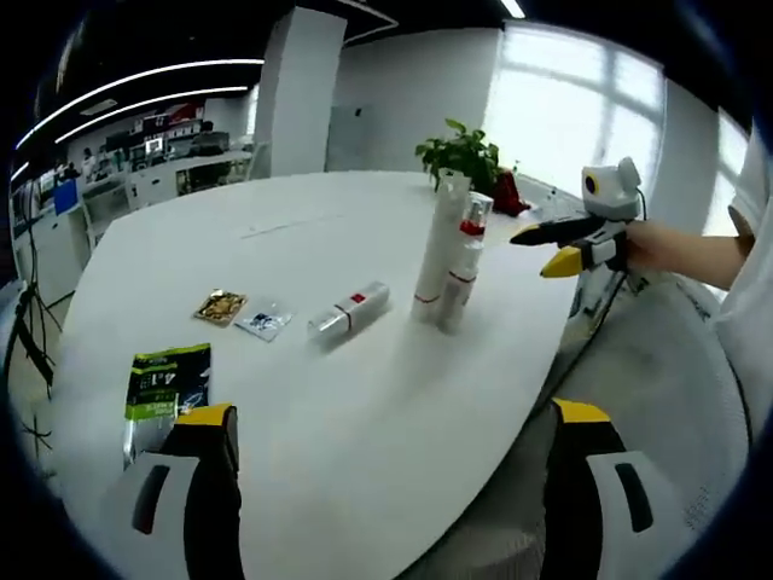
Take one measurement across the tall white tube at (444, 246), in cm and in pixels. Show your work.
Physical size ≈ 3.6 cm
Endpoints: (427, 243), (457, 250)
Apparent size = sqrt((457 - 427)^2 + (250 - 243)^2) = 31 px
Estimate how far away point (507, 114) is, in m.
1.85
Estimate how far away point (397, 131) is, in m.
2.66
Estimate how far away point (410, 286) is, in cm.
40.8
